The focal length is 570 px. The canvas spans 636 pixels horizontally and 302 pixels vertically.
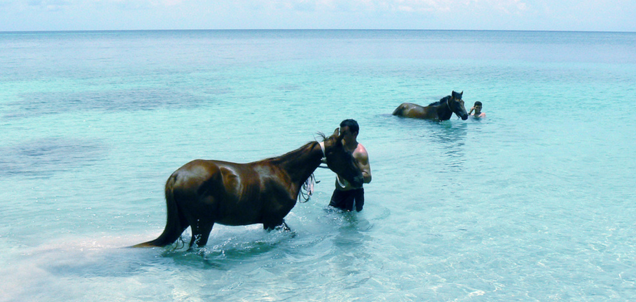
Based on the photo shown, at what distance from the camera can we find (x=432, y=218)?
29.7ft

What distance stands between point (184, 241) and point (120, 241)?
1092 millimetres

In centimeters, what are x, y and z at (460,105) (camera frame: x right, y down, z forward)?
(448, -141, 1757)

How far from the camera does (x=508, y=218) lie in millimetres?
8926

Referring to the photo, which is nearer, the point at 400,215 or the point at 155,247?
the point at 155,247

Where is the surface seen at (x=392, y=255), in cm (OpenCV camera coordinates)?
(99, 139, 754)

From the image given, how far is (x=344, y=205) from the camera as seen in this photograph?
8.80 metres

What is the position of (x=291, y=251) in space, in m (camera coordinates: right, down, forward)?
(-0.35, 1.33, 7.57)

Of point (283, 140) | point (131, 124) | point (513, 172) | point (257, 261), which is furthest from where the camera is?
point (131, 124)

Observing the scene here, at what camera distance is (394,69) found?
149 feet

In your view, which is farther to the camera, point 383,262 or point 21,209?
point 21,209

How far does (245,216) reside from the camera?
23.2 feet

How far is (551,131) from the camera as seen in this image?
54.7 ft

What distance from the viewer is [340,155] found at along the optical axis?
7262 mm

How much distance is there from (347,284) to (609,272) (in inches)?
127

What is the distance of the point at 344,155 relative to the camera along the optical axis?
23.8 feet

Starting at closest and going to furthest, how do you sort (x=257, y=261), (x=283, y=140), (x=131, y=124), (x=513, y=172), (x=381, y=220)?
(x=257, y=261), (x=381, y=220), (x=513, y=172), (x=283, y=140), (x=131, y=124)

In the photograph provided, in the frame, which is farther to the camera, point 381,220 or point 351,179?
point 381,220

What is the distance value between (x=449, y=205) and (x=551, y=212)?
166 centimetres

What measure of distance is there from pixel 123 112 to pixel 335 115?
7882 millimetres

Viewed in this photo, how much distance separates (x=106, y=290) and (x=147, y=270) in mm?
578

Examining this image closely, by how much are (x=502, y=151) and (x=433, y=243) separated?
669 centimetres

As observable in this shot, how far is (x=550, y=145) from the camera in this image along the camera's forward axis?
47.8 feet
